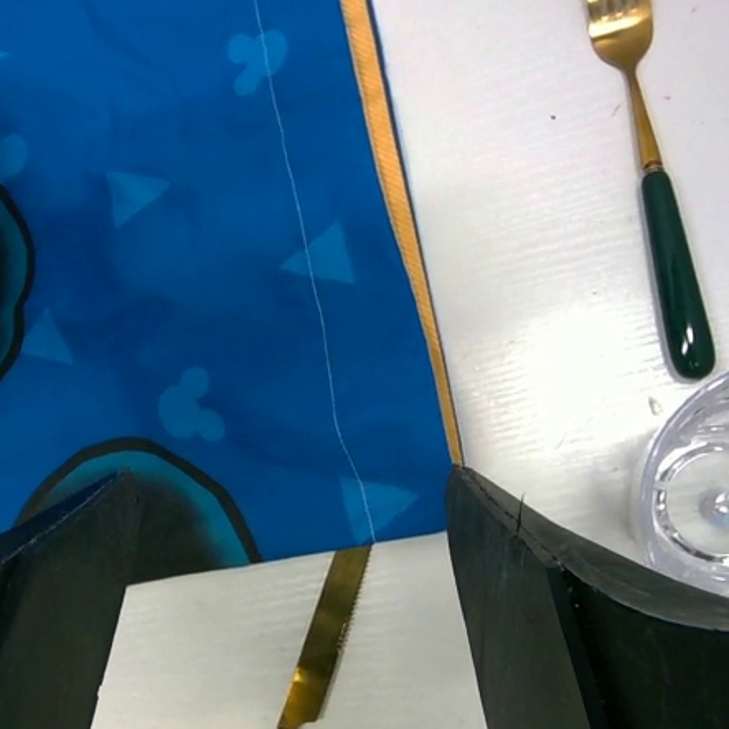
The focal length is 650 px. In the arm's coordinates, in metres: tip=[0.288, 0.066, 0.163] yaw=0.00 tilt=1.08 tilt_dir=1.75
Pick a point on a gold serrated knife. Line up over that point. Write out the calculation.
Gold serrated knife: pixel (315, 668)
Spot straight below the gripper: (400, 499)
Gap right in the picture ≈ -0.040 m
Gap up in the picture ≈ -0.071 m
Picture right, in the arm's axes = (cos(yaw), sin(yaw)) = (cos(0.00), sin(0.00)) = (1.000, 0.000)
Picture up, in the arm's axes = (-sin(yaw), cos(yaw)) = (0.000, 1.000)
Move = gap right × picture right + gap up × picture up = -0.040 × (1.000, 0.000) + (-0.071) × (0.000, 1.000) = (-0.040, -0.071) m
Target = tip + move = (0.288, 0.066) + (-0.040, -0.071) = (0.248, -0.005) m
Distance to move = √((-0.040)² + (-0.071)²) = 0.081 m
Already lined up (within 0.02 m)? 0.081 ≥ 0.02, so no
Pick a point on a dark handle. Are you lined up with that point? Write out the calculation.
Dark handle: pixel (685, 322)
Spot straight below the gripper: (400, 499)
Gap right in the picture ≈ 0.113 m
Gap up in the picture ≈ 0.065 m
Picture right, in the arm's axes = (cos(yaw), sin(yaw)) = (cos(0.00), sin(0.00)) = (1.000, 0.000)
Picture up, in the arm's axes = (-sin(yaw), cos(yaw)) = (0.000, 1.000)
Move = gap right × picture right + gap up × picture up = 0.113 × (1.000, 0.000) + 0.065 × (0.000, 1.000) = (0.113, 0.065) m
Target = tip + move = (0.288, 0.066) + (0.113, 0.065) = (0.401, 0.131) m
Distance to move = √(0.113² + 0.065²) = 0.130 m
Lined up (within 0.02 m)? 0.130 ≥ 0.02, so no
